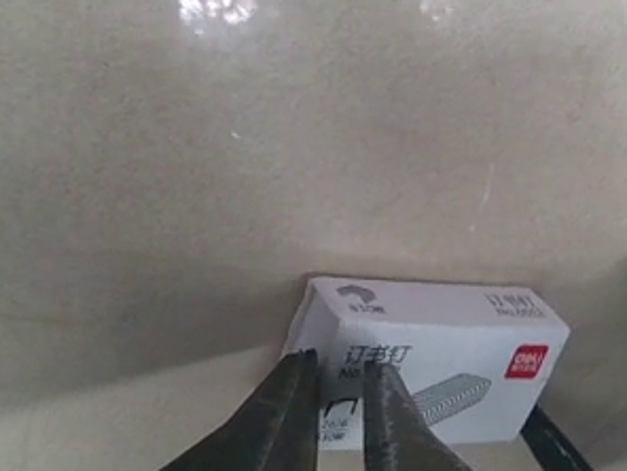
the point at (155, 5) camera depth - 4.7 inches
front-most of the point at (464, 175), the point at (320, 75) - The point at (320, 75)
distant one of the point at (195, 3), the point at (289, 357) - The point at (289, 357)
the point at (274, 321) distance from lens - 6.2 inches
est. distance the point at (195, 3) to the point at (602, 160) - 3.5 inches
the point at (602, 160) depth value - 6.5 inches
